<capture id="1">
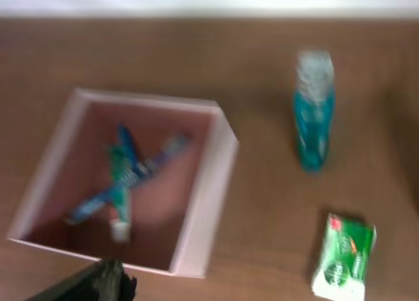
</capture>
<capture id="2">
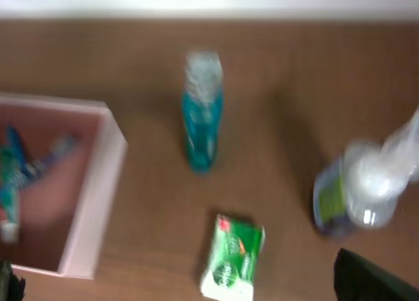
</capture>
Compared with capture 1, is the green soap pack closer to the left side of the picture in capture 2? yes
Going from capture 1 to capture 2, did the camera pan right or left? right
